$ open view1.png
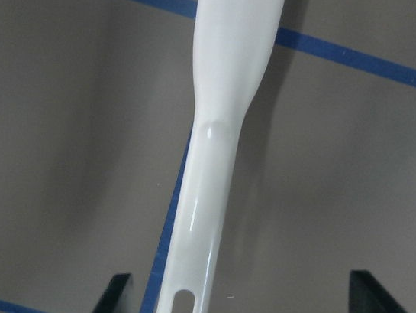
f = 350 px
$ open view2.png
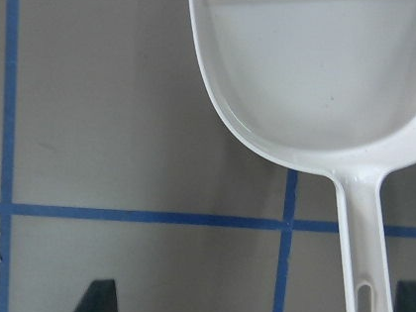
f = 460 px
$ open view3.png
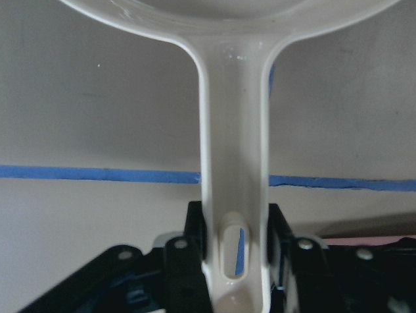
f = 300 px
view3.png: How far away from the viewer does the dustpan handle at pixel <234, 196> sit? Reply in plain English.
The range from the camera to the dustpan handle at pixel <234, 196> is 14.7 cm.

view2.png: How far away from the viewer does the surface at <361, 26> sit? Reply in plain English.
The distance from the camera to the surface at <361, 26> is 39.8 cm.

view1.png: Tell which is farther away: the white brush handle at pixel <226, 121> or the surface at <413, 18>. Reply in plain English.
Between the white brush handle at pixel <226, 121> and the surface at <413, 18>, the greater distance from the camera belongs to the surface at <413, 18>.

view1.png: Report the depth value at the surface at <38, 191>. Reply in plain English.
Seen from the camera, the surface at <38, 191> lies at a depth of 24.2 cm.

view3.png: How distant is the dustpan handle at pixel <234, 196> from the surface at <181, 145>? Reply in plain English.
The surface at <181, 145> and the dustpan handle at pixel <234, 196> are 7.4 cm apart.

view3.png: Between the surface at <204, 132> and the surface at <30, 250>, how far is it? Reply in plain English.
As the crow flies, the surface at <30, 250> to the surface at <204, 132> is 17.8 cm.

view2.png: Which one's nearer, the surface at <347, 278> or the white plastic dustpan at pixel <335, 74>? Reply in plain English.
When the surface at <347, 278> and the white plastic dustpan at pixel <335, 74> are compared by distance to the camera, the closer is the surface at <347, 278>.

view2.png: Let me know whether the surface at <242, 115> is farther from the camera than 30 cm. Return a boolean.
True

